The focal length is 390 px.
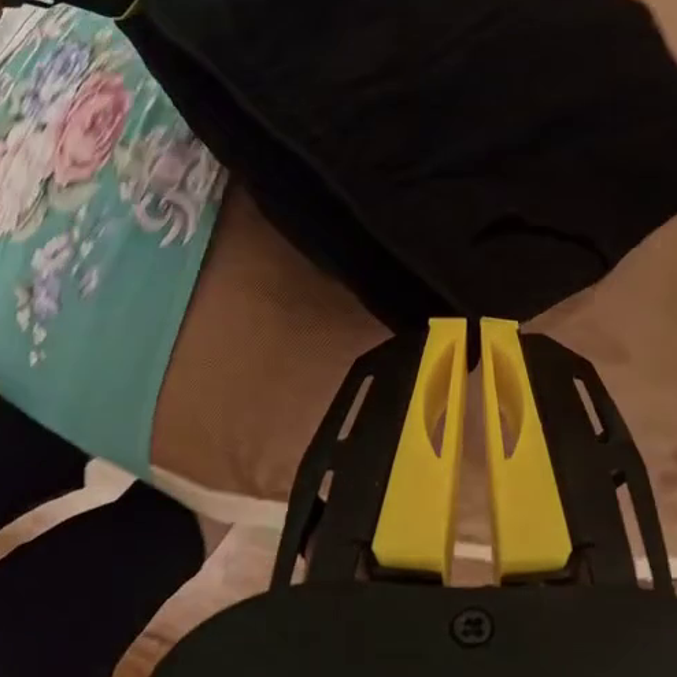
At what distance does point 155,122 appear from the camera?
32.2 centimetres

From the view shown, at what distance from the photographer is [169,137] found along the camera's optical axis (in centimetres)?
31.8

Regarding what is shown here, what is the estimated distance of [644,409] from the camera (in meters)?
0.255

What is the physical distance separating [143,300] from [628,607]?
33.9 cm

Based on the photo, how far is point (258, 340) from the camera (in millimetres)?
291

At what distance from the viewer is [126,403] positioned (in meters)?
0.299

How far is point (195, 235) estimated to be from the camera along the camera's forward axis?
0.997 ft

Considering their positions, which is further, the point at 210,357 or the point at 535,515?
the point at 210,357

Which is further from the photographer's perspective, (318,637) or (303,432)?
(303,432)

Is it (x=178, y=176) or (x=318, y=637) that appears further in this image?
(x=178, y=176)

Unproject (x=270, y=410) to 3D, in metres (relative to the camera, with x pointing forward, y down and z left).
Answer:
(0.284, 0.051, 0.051)

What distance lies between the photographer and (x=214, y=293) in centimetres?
29.8

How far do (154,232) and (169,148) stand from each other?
0.078 meters

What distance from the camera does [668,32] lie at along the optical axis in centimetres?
25.8

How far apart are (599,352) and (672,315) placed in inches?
3.50

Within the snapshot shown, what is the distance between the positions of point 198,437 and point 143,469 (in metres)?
0.062

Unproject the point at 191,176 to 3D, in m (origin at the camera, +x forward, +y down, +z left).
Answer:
(0.311, -0.131, 0.131)

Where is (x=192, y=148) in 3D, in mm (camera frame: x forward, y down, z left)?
(314, -158, 136)

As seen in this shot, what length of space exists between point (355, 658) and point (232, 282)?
0.279 meters

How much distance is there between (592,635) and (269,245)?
0.297 metres

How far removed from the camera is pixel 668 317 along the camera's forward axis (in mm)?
257
